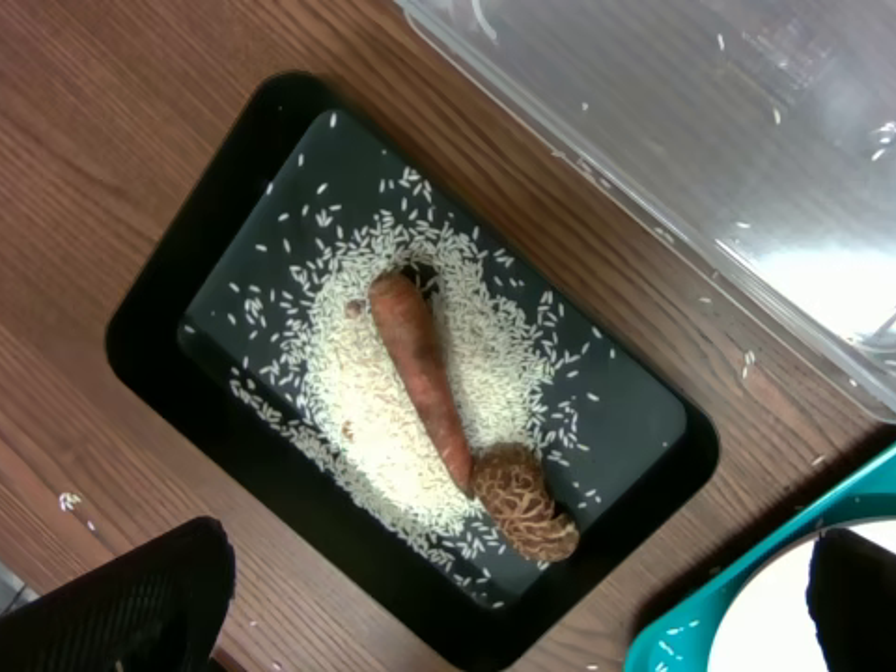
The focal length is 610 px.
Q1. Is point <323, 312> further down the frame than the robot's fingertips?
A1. no

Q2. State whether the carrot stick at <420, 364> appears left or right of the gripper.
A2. left

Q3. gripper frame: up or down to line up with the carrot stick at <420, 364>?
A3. down

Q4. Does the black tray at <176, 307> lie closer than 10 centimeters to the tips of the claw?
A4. no

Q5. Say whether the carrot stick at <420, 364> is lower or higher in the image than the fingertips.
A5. higher

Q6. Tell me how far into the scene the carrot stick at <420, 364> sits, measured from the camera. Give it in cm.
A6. 30.0

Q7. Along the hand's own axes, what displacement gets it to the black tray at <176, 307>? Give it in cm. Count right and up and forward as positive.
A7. [-18.9, -5.8, 23.2]

